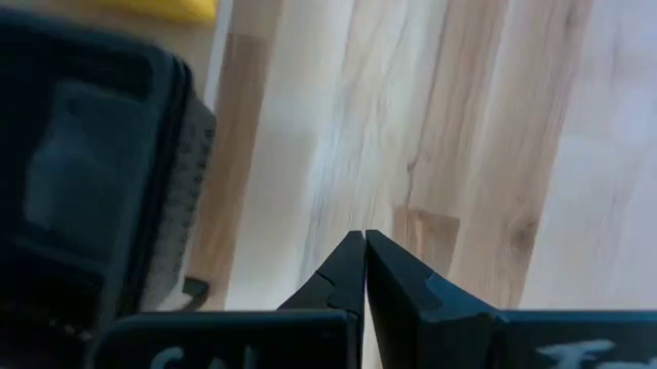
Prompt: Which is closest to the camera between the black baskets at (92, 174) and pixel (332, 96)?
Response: the black baskets at (92, 174)

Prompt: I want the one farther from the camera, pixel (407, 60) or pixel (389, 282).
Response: pixel (407, 60)

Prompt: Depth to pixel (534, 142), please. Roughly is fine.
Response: roughly 19 centimeters

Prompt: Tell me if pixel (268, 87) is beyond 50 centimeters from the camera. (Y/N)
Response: N

